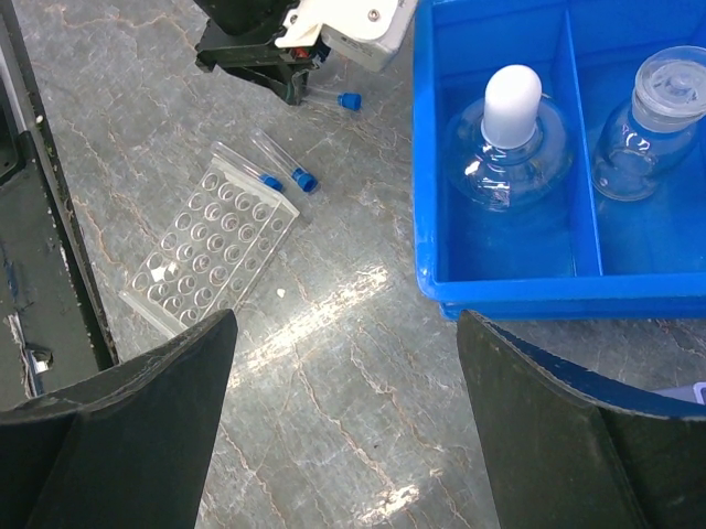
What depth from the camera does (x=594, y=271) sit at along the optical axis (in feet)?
0.741

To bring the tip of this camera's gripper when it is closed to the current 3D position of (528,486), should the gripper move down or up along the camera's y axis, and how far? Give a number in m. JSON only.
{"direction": "down", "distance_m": 0.027}

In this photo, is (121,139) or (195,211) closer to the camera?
(195,211)

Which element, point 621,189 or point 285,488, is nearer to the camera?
point 621,189

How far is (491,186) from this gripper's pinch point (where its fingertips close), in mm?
157

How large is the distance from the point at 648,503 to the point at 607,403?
1.6 centimetres

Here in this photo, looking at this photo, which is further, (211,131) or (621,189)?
(211,131)

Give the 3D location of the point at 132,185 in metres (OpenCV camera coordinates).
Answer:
(-0.208, -0.076, 0.409)

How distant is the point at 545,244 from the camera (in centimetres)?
28.7

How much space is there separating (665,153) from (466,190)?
0.350 feet

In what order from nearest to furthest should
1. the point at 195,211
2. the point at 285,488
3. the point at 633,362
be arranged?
the point at 633,362 → the point at 285,488 → the point at 195,211

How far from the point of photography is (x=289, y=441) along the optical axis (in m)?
0.299

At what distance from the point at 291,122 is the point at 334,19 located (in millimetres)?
153

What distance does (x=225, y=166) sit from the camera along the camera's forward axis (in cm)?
38.1

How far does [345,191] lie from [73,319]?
26.8cm

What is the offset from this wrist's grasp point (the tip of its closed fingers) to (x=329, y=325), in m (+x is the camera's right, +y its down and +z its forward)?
(-0.014, 0.023, 0.166)

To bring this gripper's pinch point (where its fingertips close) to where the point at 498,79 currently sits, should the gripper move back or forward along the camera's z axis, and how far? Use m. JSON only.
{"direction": "forward", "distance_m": 0.063}

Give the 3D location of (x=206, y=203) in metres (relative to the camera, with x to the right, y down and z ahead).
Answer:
(-0.126, -0.054, 0.376)

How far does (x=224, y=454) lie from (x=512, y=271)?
0.786 feet

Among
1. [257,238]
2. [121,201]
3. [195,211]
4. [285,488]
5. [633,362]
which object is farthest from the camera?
[121,201]

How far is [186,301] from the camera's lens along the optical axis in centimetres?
35.0

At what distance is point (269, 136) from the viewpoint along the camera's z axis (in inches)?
14.97

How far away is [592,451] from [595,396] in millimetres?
12

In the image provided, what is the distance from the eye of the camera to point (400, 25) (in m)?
0.225

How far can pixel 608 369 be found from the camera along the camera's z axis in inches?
10.18

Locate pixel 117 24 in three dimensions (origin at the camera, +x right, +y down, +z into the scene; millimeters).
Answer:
(-267, -276, 488)

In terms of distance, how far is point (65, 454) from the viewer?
6.2 cm
